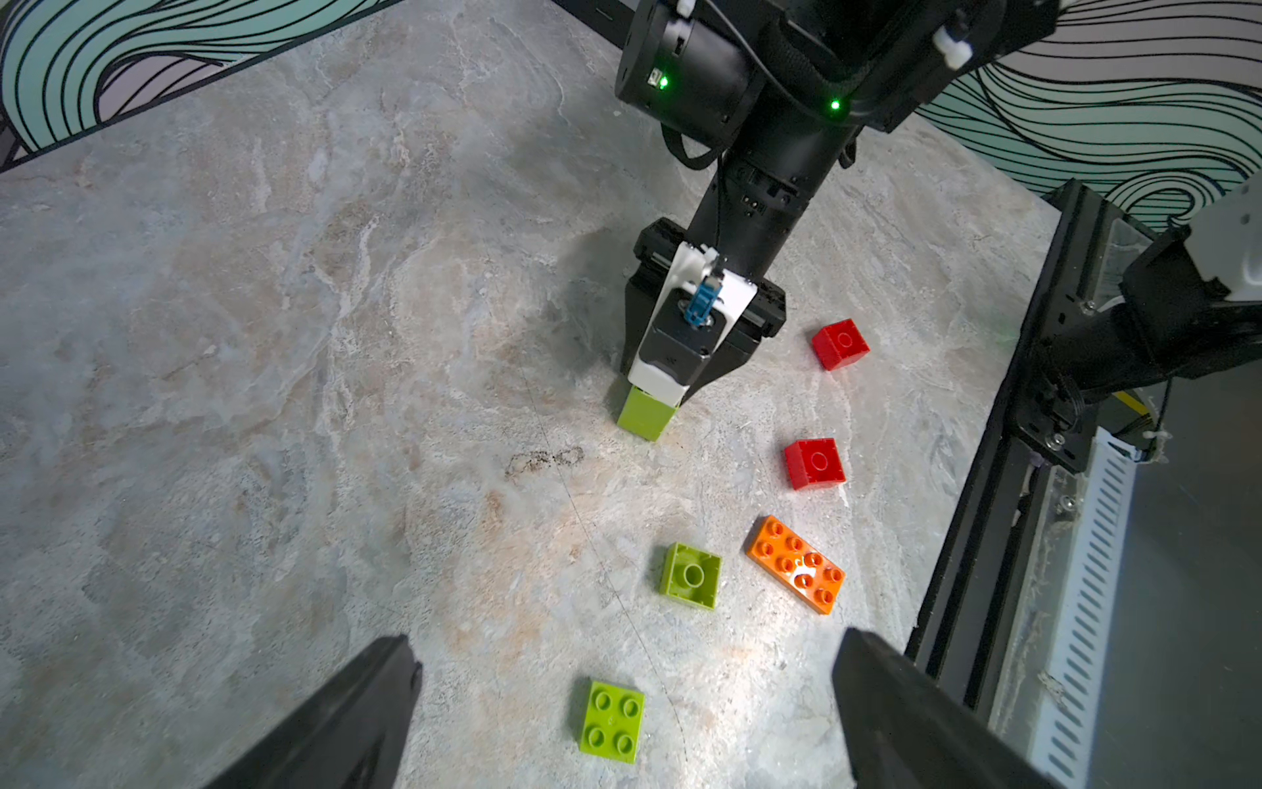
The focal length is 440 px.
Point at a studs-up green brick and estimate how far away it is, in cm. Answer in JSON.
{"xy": [615, 705], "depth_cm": 25.6}
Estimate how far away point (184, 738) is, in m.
0.23
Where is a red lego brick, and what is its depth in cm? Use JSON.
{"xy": [839, 343], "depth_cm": 37.4}
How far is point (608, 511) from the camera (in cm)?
30.7
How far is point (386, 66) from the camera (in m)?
0.43
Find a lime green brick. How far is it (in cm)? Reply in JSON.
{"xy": [646, 415], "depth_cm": 30.6}
